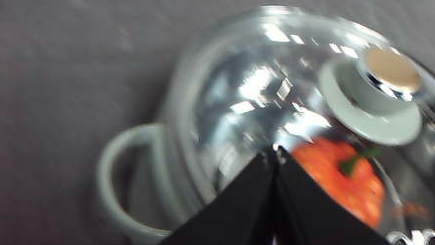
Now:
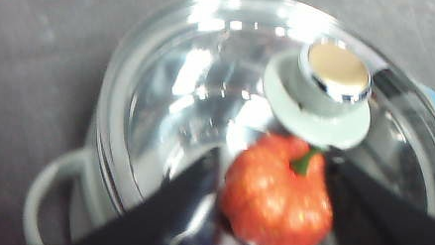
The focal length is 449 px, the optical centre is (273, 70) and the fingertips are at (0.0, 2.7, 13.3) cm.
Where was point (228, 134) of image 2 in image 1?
[279, 139]
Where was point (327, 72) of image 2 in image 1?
[381, 72]
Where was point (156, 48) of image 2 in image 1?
[223, 51]
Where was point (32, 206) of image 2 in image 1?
[107, 166]
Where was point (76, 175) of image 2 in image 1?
[146, 145]
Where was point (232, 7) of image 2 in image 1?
[293, 22]
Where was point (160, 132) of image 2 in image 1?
[218, 132]
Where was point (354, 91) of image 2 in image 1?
[405, 91]
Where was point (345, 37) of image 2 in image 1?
[400, 53]
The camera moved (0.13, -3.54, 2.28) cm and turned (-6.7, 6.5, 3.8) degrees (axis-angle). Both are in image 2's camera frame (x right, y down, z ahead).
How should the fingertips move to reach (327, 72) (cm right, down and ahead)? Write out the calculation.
Same point in image 1: (381, 72)
Lens distortion: small
Corrected for the turn = (381, 72) rotated by (6.7, -6.5, -3.8) degrees = (327, 14)
Disparity in y = 14 - 72 = -58 px
Pixels from centre = 14 - 70 = -56 px
Depth = (focal length * move down - pixels from centre * move ahead) / disparity = (449 * (-3.54) - (-56) * 2.28) / (-58) = (-1589.46 - (-127.68)) / (-58) = -1461.78 / (-58) = 25.2 cm
Right of the camera = (x - centre x) * depth / focal length = (327 - 273) * 25.2 / 449 = 3.0 cm
Down from the camera = (y - centre y) * depth / focal length = (72 - 70) * 25.2 / 449 = 0.1 cm
Offset = (right, down, depth) - fingertips = (3.0, 0.1, 25.2) - (0.0, 2.7, 13.3) = (3.0, -2.6, 11.9) cm
Between the fingers? no
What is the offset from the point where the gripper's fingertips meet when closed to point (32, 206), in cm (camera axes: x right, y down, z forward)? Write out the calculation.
Same point in image 1: (107, 166)
Lens distortion: small
Corrected for the turn = (107, 166) rotated by (6.7, -6.5, -3.8) degrees = (56, 128)
Disparity in y = 128 - 206 = -78 px
Pixels from centre = 128 - 70 = 58 px
Depth = (focal length * move down - pixels from centre * move ahead) / disparity = (449 * (-3.54) - 58 * 2.28) / (-78) = (-1589.46 - 132.24) / (-78) = -1721.7 / (-78) = 22.1 cm
Right of the camera = (x - centre x) * depth / focal length = (32 - 273) * 22.1 / 449 = -11.9 cm
Down from the camera = (y - centre y) * depth / focal length = (206 - 70) * 22.1 / 449 = 6.7 cm
Offset = (right, down, depth) - fingertips = (-11.9, 6.7, 22.1) - (0.0, 2.7, 13.3) = (-11.9, 4.0, 8.8) cm
Between the fingers? no
